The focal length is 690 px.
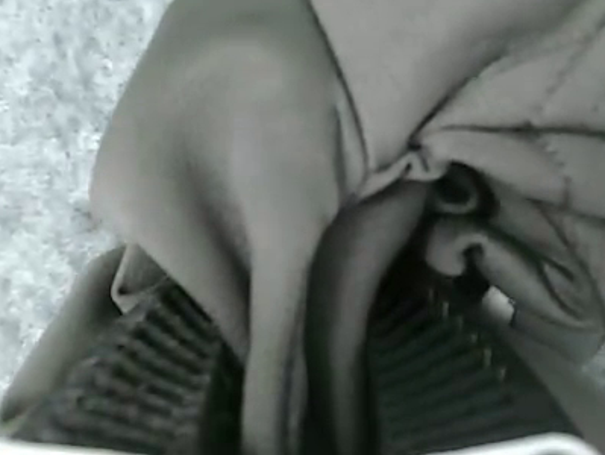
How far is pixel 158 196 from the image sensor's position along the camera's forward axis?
10.5 centimetres

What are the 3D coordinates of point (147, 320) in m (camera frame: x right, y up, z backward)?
(-0.023, -0.013, -0.103)

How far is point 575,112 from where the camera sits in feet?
0.339

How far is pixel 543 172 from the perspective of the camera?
107 mm

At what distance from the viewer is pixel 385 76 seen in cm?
10.4

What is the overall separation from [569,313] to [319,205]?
0.049 meters

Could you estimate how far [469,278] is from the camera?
12.1 centimetres

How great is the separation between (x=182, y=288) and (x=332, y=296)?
23 millimetres

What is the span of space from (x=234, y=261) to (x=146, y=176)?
0.019m

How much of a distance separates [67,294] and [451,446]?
0.087 meters

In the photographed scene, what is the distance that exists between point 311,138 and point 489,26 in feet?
0.105

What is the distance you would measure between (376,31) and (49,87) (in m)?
0.065

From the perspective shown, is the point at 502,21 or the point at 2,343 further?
the point at 2,343

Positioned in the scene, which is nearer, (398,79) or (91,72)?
(398,79)

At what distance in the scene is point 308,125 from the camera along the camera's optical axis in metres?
0.103

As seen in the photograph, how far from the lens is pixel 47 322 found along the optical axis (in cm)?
14.4

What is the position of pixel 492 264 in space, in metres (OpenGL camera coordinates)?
(0.032, -0.006, -0.117)

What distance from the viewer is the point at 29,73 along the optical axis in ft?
0.425

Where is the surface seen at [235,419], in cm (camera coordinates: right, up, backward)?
(-1.0, -2.8, -10.6)

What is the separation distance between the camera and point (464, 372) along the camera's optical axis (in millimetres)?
95

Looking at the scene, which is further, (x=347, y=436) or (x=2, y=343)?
(x=2, y=343)
